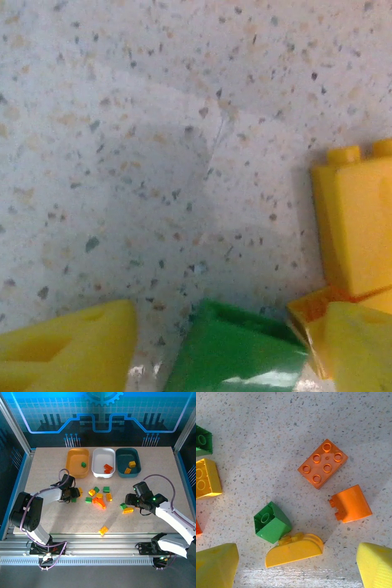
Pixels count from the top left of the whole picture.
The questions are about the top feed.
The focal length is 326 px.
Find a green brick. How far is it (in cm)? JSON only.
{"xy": [237, 353], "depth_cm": 8.6}
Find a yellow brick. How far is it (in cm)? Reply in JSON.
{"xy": [375, 216], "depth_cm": 9.2}
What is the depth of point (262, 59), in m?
0.096
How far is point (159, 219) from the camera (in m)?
0.095
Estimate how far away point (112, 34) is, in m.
0.087
